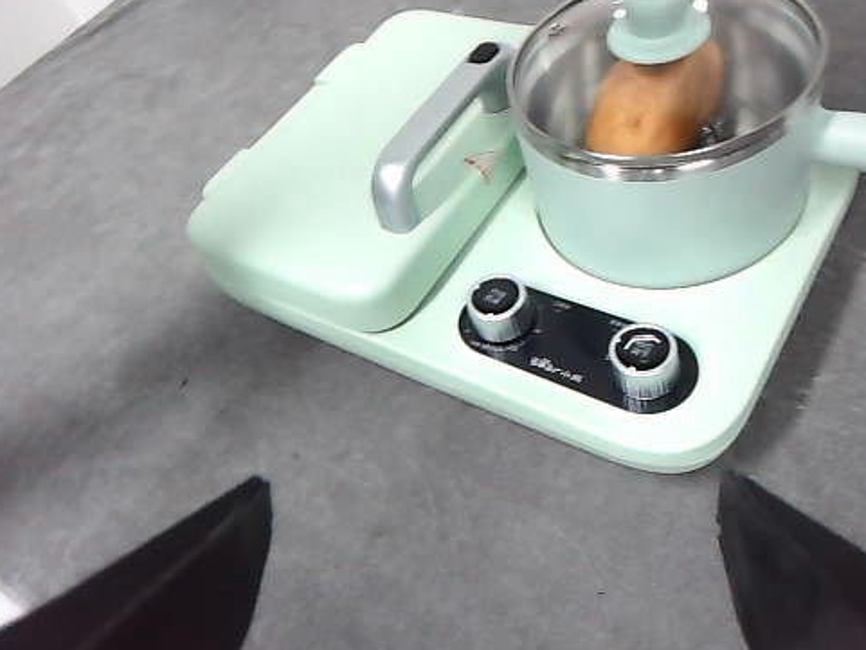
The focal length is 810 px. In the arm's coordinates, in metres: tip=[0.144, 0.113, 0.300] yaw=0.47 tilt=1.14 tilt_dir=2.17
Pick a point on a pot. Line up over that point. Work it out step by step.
Pot: at (677, 202)
Going straight down, the gripper lands: below the picture
Offset right in the picture ≈ 0.047 m
Offset up in the picture ≈ 0.236 m
Picture right, in the arm's axes = (cos(yaw), sin(yaw)) = (cos(0.47), sin(0.47)) = (0.892, 0.453)
Picture up, in the arm's axes = (-sin(yaw), cos(yaw)) = (-0.453, 0.892)
Move = offset right * picture right + offset up * picture up = 0.047 * (0.892, 0.453) + 0.236 * (-0.453, 0.892) = (-0.065, 0.232) m
Goal = tip + move = (0.144, 0.113) + (-0.065, 0.232) = (0.079, 0.345) m
Distance to move = sqrt((-0.065)^2 + 0.232^2) = 0.241 m
Already lined up (within 0.02 m)? 0.241 >= 0.02, so no
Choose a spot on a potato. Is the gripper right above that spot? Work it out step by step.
Potato: at (656, 107)
Going straight down, the gripper lands: below the picture
Offset right in the picture ≈ 0.046 m
Offset up in the picture ≈ 0.292 m
Picture right, in the arm's axes = (cos(yaw), sin(yaw)) = (cos(0.47), sin(0.47)) = (0.892, 0.453)
Picture up, in the arm's axes = (-sin(yaw), cos(yaw)) = (-0.453, 0.892)
Move = offset right * picture right + offset up * picture up = 0.046 * (0.892, 0.453) + 0.292 * (-0.453, 0.892) = (-0.091, 0.281) m
Goal = tip + move = (0.144, 0.113) + (-0.091, 0.281) = (0.053, 0.394) m
Distance to move = sqrt((-0.091)^2 + 0.281^2) = 0.295 m
Lined up (within 0.02 m)? 0.295 >= 0.02, so no
